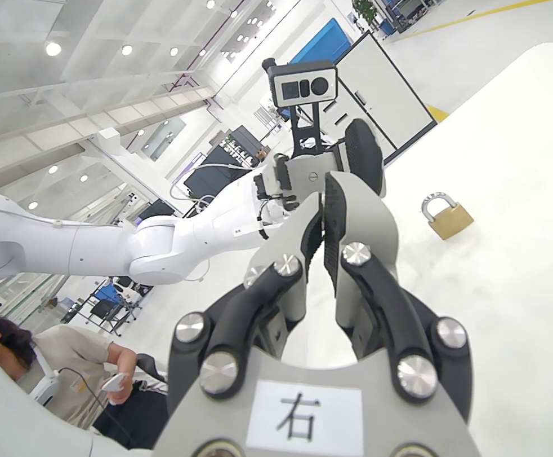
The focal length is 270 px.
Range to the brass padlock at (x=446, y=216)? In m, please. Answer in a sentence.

The brass padlock at (x=446, y=216) sits about 0.30 metres away.

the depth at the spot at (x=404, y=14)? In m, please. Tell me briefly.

Roughly 4.69 metres.

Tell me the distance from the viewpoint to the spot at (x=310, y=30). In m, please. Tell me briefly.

About 5.40 metres.

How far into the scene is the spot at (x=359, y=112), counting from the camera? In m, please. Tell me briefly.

Roughly 1.96 metres.

